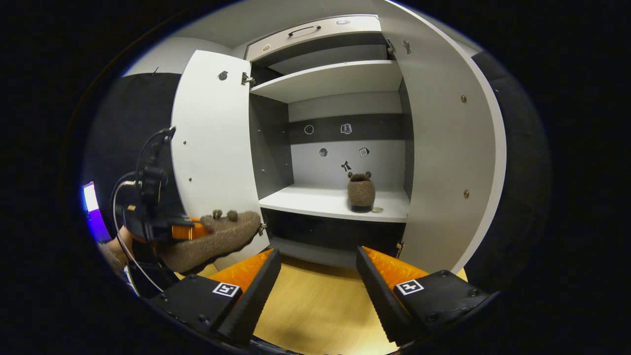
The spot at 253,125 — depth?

19.1 inches

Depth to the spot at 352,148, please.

24.4 inches

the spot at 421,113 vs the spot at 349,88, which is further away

the spot at 349,88

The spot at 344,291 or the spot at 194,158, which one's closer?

the spot at 194,158

